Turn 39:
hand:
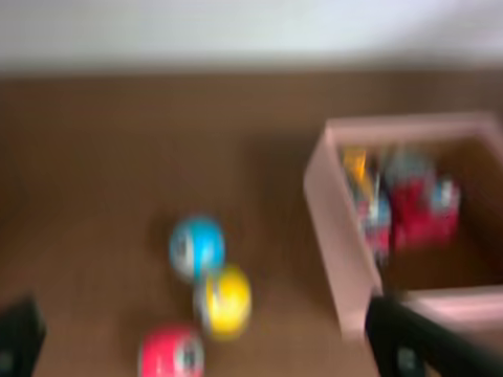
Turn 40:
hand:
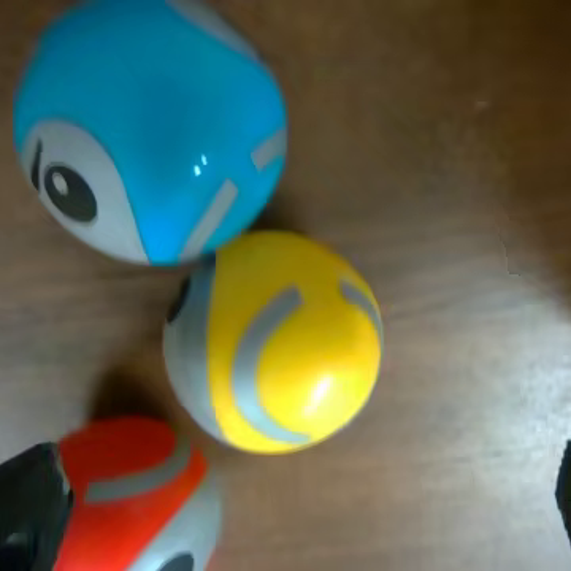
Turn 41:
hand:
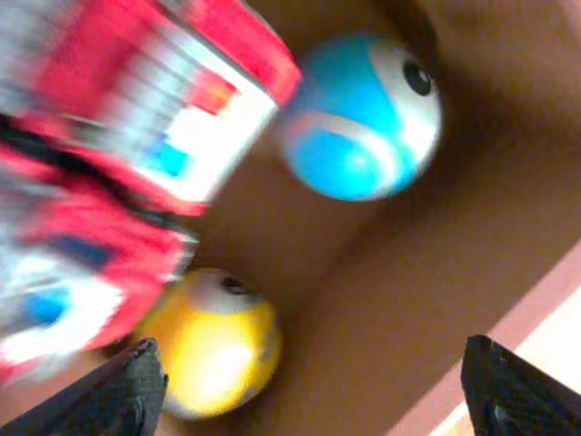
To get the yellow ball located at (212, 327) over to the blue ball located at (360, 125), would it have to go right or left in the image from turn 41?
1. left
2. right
2
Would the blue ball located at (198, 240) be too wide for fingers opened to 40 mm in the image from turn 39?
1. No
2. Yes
2
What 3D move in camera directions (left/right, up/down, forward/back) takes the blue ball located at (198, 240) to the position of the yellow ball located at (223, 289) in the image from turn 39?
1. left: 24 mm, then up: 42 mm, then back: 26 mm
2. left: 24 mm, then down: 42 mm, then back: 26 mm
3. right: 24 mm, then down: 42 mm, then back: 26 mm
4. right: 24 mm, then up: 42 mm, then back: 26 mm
3
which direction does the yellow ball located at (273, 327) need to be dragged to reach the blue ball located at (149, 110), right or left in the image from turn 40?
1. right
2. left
2
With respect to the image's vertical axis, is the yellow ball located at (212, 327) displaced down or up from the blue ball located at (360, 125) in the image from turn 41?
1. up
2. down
2
